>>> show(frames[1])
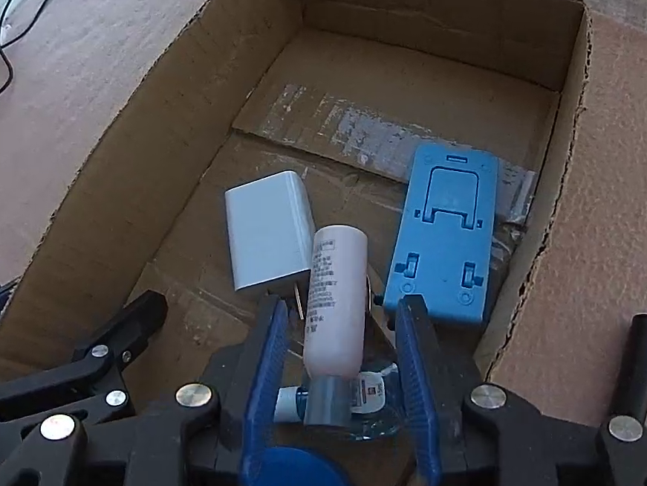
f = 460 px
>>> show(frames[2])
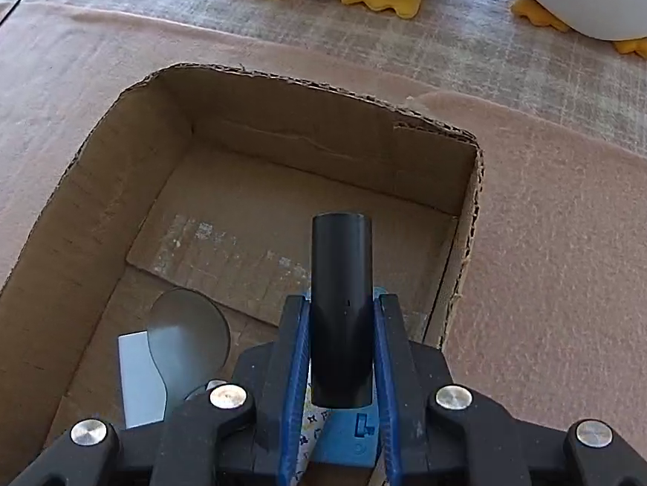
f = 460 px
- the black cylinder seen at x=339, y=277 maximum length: 5.2cm
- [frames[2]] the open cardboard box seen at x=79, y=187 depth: 18.9cm
